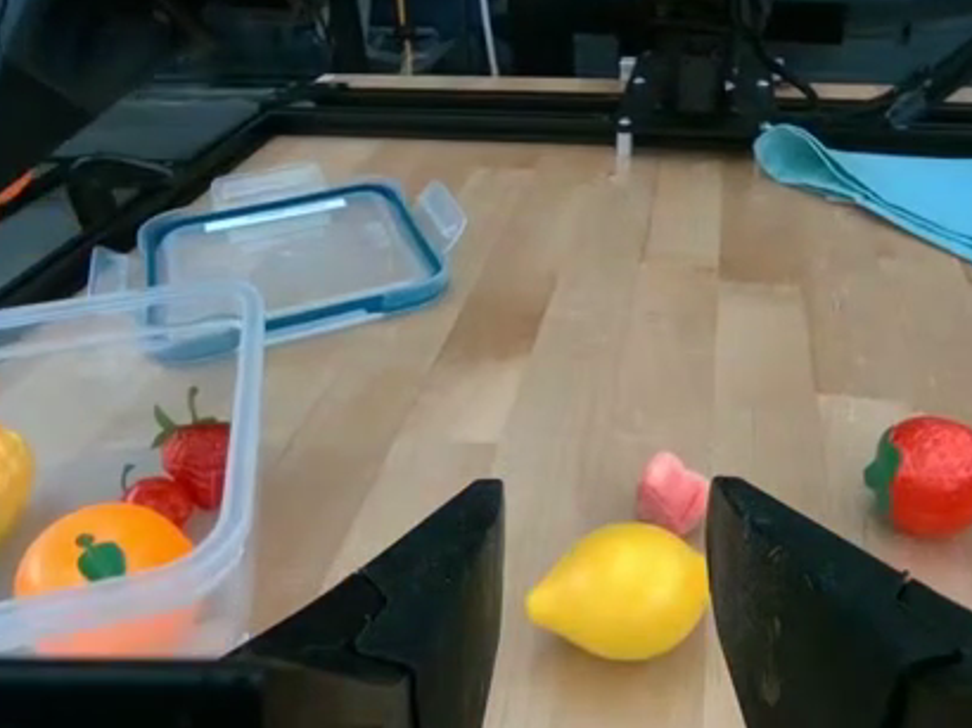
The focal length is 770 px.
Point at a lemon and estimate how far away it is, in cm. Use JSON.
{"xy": [622, 591], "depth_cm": 23.6}
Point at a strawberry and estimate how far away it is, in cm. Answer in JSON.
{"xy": [197, 454], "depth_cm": 30.6}
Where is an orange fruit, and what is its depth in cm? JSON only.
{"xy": [96, 553], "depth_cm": 23.3}
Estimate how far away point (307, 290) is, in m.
0.446
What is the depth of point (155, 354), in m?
0.404
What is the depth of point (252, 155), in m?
0.632
